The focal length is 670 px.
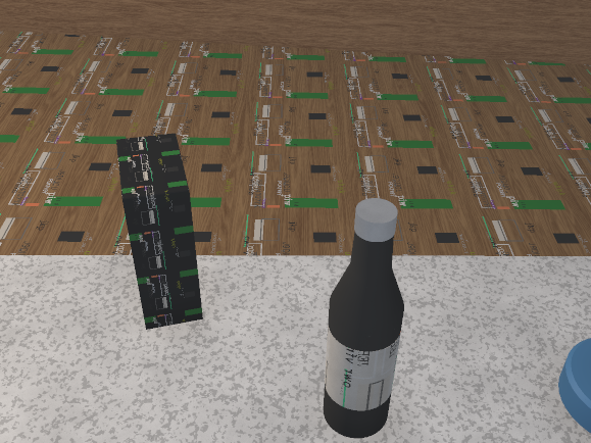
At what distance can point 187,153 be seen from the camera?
2323 mm

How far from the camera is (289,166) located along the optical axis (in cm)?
226.6

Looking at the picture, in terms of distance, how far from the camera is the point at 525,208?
6.864 feet

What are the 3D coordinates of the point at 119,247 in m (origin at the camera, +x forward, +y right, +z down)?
(1.924, -0.498, 0.074)

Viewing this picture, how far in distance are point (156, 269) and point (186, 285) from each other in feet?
0.12

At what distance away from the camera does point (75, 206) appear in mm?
2074

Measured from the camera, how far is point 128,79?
2.77 m

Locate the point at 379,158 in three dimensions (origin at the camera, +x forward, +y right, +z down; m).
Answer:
(2.315, 0.293, -0.220)

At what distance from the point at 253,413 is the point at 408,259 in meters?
0.28

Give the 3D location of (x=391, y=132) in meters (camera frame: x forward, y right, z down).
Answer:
(2.462, 0.357, -0.333)

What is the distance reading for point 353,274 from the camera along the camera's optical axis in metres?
0.50

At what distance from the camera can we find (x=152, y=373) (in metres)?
0.65

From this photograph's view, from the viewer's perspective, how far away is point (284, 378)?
2.110ft

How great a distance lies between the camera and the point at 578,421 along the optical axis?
1.955 ft
